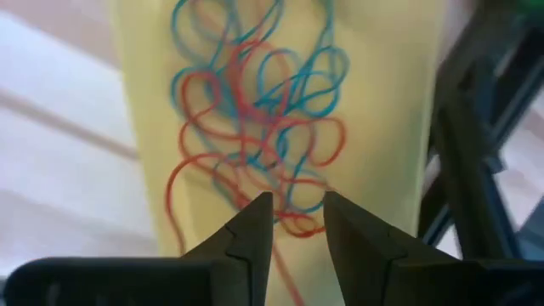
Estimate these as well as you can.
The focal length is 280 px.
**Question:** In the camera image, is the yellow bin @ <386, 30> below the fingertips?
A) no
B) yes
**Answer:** A)

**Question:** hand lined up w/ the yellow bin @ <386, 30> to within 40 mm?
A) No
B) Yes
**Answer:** A)

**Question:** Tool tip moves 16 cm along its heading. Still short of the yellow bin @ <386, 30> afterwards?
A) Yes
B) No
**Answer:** B)

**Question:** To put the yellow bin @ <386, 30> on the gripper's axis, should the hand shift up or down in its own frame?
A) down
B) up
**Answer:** B)

